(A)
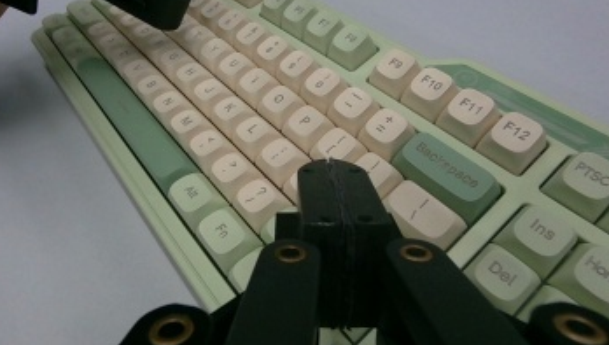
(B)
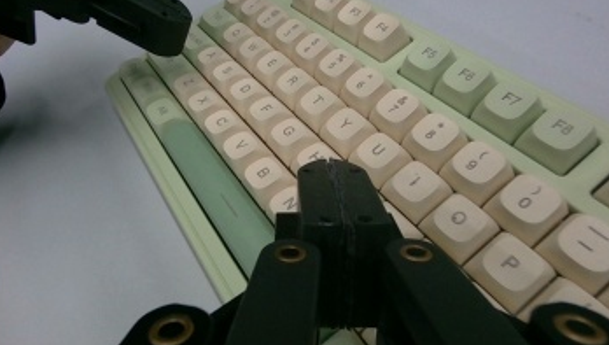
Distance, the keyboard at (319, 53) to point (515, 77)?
8.3 cm
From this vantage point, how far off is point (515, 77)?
15.2 cm
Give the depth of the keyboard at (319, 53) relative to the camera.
17.7 cm
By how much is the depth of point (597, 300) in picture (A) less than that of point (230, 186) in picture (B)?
4.2 cm
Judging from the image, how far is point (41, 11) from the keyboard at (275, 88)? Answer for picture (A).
27.2 cm
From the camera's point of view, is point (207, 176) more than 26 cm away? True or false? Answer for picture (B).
false
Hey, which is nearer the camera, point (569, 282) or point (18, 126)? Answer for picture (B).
point (569, 282)
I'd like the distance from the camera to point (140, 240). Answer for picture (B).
17.7 cm
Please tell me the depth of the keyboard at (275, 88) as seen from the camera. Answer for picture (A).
17.6 cm
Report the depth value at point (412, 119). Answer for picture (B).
14.5 cm
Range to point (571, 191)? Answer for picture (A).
12.6 cm
